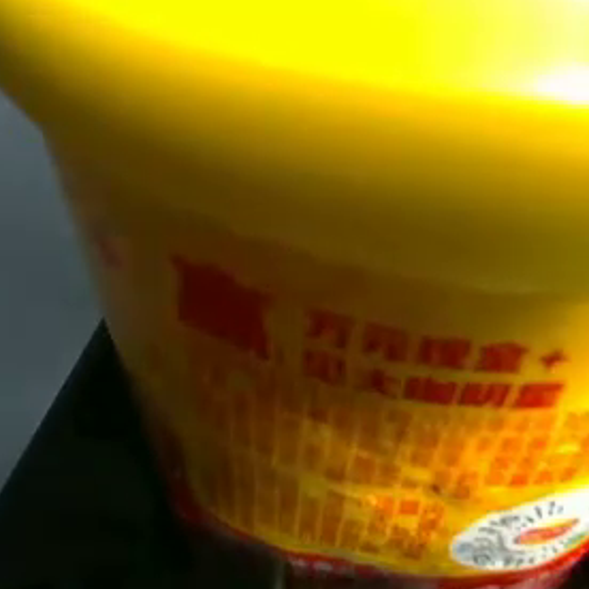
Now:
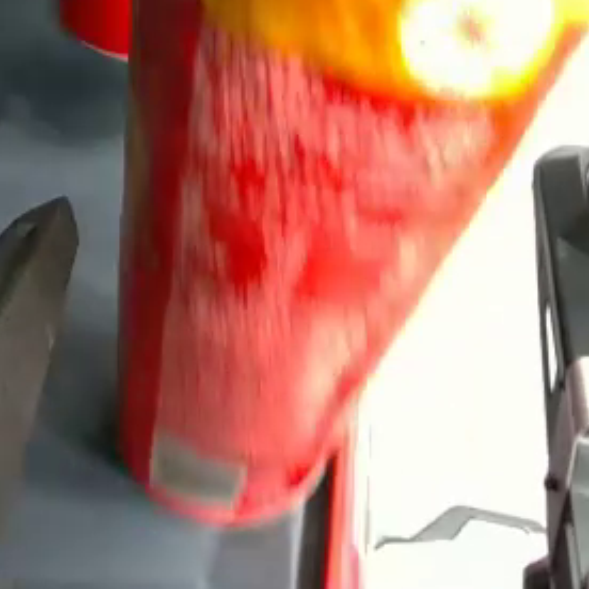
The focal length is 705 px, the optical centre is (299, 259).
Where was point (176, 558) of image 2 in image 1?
out of view
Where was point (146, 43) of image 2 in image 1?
moved
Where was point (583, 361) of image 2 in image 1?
out of view
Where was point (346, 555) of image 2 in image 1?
out of view
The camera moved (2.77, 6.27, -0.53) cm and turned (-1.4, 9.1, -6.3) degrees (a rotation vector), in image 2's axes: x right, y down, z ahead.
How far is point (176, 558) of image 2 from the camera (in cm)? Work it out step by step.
Match in image 1: out of view, so can't triangulate
Depth by eye ~ 19.4 cm
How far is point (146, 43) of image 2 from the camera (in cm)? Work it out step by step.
Match in image 1: it moved, so can't triangulate
Depth by eye ~ 10.4 cm
